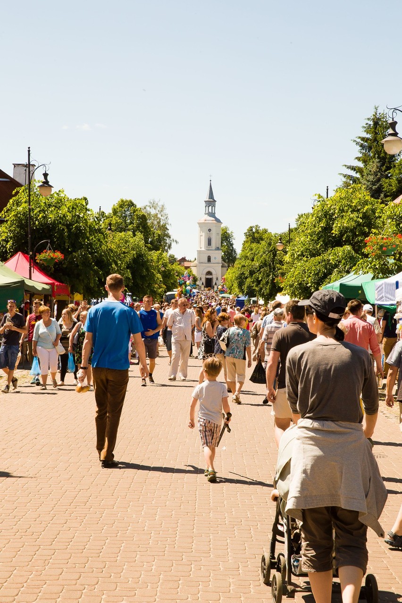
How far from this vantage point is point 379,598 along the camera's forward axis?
3828mm

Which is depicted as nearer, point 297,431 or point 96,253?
point 297,431

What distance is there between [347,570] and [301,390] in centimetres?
87

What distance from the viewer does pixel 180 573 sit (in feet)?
13.9

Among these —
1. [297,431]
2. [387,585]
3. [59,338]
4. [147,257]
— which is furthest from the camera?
[147,257]

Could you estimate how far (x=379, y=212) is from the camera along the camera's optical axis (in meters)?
24.2

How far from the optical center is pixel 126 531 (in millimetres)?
5031

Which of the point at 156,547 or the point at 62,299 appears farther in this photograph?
the point at 62,299

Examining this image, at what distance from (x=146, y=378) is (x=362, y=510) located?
40.5 feet

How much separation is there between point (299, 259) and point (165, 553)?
24.3 m

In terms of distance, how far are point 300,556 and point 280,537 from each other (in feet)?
4.10

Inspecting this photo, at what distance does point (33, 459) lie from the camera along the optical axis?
24.5 feet

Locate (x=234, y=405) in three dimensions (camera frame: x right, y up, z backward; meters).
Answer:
(0.61, -1.89, -12.44)

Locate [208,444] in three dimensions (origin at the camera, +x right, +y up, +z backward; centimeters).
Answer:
(7, -142, -681)

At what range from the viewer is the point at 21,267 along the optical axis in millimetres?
22969

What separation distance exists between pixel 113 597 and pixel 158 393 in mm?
9854

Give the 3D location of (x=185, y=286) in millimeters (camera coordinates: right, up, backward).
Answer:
(-1470, 1425, -65500)

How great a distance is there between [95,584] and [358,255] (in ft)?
74.3

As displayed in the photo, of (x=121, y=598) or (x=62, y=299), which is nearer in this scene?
(x=121, y=598)

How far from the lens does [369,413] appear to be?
3801mm

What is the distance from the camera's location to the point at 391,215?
16.2m

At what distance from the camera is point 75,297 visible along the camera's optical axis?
101 ft

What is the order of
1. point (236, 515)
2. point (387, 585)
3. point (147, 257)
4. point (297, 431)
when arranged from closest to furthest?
point (297, 431) → point (387, 585) → point (236, 515) → point (147, 257)
